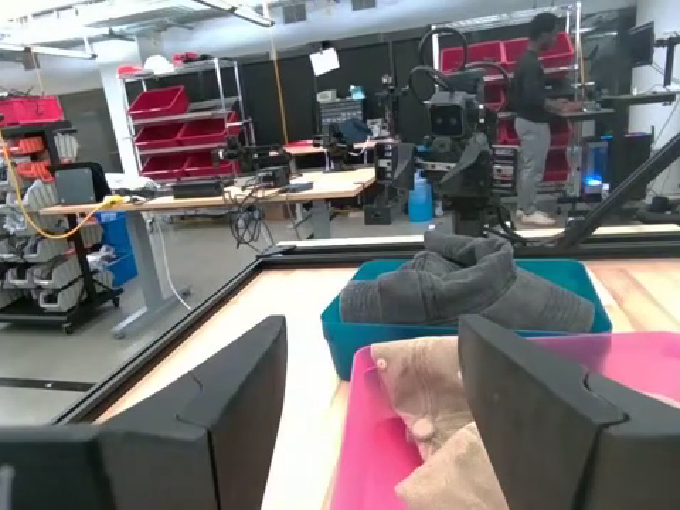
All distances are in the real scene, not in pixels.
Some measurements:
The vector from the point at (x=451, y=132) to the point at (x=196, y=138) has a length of 490 cm.
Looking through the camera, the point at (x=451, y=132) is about 58 cm away.
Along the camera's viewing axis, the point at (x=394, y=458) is 35 cm out.
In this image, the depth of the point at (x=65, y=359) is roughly 280 cm.
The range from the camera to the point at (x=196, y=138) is 503 cm.
